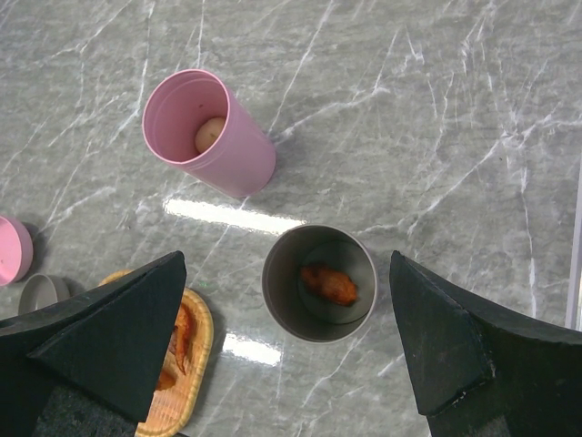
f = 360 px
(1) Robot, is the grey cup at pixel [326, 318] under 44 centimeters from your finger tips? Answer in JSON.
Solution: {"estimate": true}
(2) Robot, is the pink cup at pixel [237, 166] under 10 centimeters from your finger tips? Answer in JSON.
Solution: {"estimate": false}
